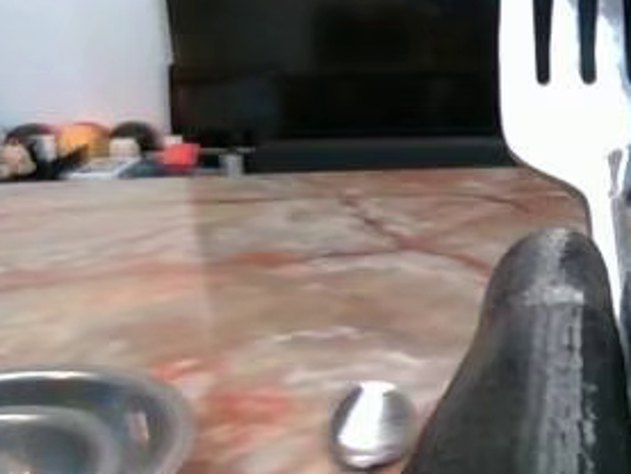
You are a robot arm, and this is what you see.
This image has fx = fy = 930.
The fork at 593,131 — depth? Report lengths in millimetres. 115 millimetres
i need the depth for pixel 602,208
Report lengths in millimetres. 107 millimetres
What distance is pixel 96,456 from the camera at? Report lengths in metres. 0.344 metres
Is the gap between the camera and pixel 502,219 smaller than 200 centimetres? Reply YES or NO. YES
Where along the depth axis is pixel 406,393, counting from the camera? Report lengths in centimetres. 45.7 centimetres
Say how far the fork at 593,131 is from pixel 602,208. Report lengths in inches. 0.5 inches
